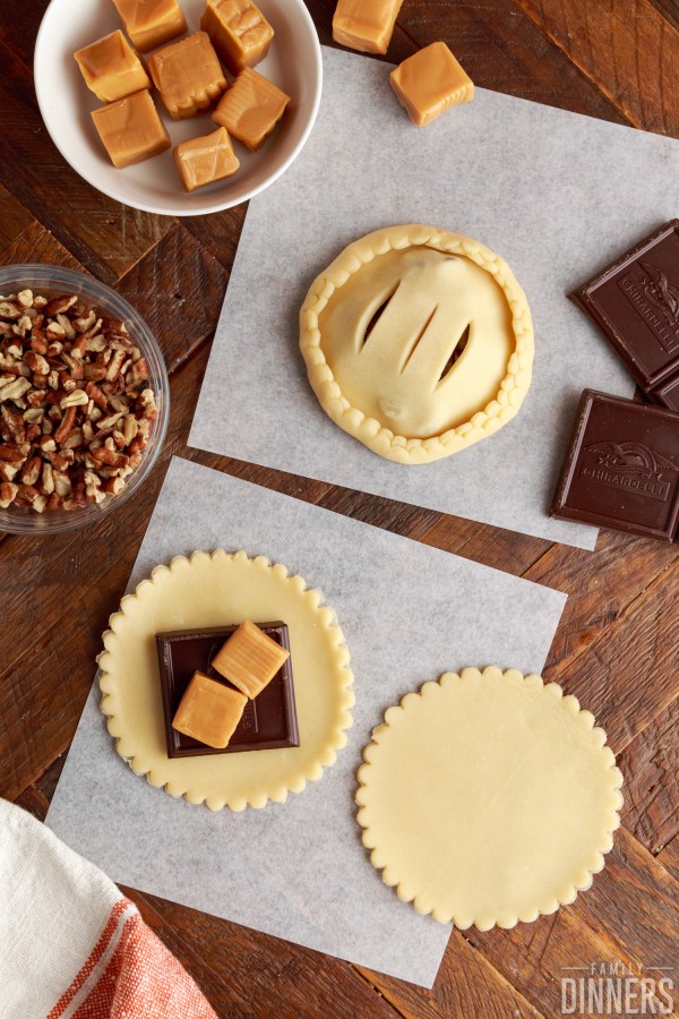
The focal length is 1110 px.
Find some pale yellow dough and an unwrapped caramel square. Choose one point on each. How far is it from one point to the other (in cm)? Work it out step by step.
Pale yellow dough: at (488, 798), depth ≈ 37.7 cm
Unwrapped caramel square: at (188, 75), depth ≈ 35.3 cm
Gap across the image ≈ 25.7 cm
Depth gap = 37.7 − 35.3 = 2.4 cm
Distance = √(gap across the image² + depth gap²) = √(25.7² + 2.4²) = 25.8 cm
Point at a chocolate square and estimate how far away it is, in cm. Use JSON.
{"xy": [257, 713], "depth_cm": 36.9}
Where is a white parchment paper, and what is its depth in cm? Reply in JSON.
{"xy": [319, 822], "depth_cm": 37.8}
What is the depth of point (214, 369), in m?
0.38
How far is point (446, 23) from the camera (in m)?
0.38
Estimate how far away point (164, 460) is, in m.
0.38
